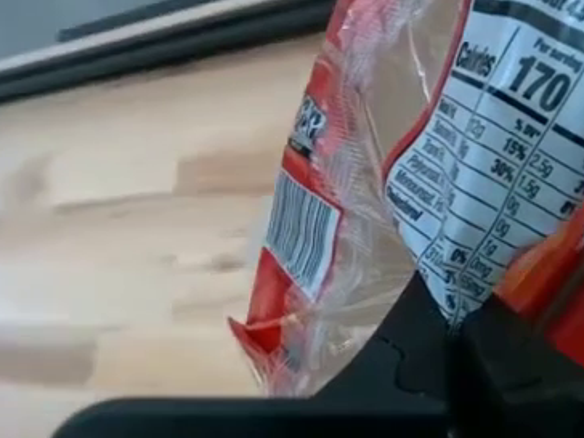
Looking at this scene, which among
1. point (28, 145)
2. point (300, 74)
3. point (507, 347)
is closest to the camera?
point (507, 347)

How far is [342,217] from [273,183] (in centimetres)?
12.9

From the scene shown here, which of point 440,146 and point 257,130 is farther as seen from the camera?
point 257,130

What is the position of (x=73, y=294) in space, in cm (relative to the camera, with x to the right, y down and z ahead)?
(-13.5, 4.7, 35.4)

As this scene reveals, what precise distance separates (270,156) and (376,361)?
22.7 centimetres

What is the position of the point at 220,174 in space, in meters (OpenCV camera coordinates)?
(-0.039, -0.026, 0.305)

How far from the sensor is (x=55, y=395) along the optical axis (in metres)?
0.33

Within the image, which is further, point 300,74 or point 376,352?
point 300,74

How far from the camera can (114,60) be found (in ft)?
1.23

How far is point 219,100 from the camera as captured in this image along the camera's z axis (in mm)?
321

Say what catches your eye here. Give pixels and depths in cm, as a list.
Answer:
- held bag (568, 90): 7.0 cm

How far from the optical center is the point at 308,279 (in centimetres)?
17.0

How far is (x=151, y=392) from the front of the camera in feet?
0.98

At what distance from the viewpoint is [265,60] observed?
30.6 centimetres

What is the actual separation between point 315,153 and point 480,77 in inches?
3.49

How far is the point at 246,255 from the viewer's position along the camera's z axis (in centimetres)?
28.1

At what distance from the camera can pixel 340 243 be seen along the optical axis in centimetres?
15.6

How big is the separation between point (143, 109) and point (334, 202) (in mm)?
242
